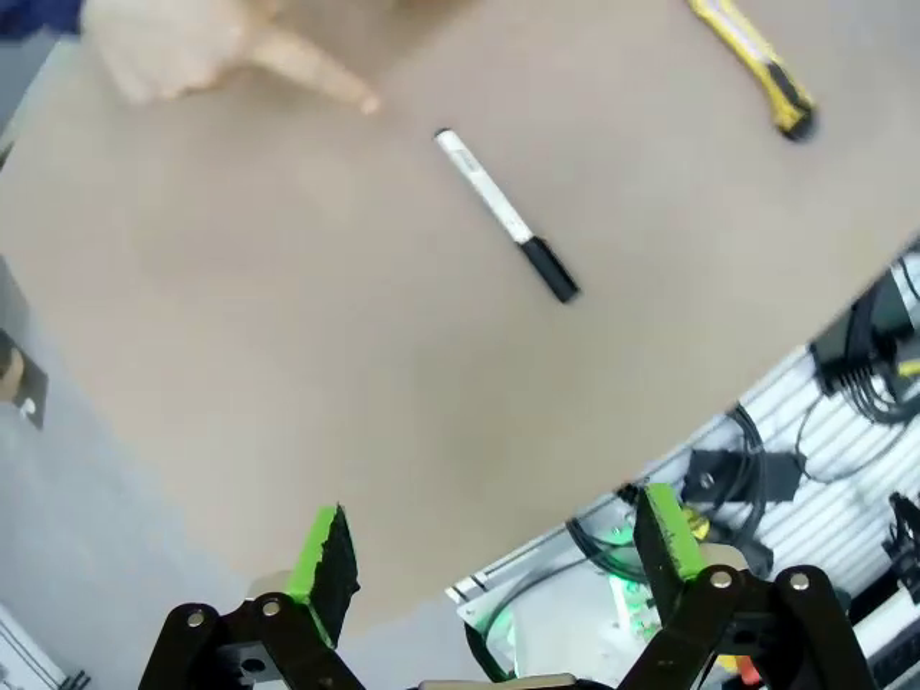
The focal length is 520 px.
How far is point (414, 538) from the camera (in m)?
0.41
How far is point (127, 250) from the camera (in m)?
0.37
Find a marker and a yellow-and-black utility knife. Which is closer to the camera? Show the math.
Marker: at (538, 252), depth ≈ 32.8 cm
Yellow-and-black utility knife: at (791, 101), depth ≈ 27.4 cm
Comparison: 27.4 < 32.8
Answer: yellow-and-black utility knife
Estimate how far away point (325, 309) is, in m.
0.36
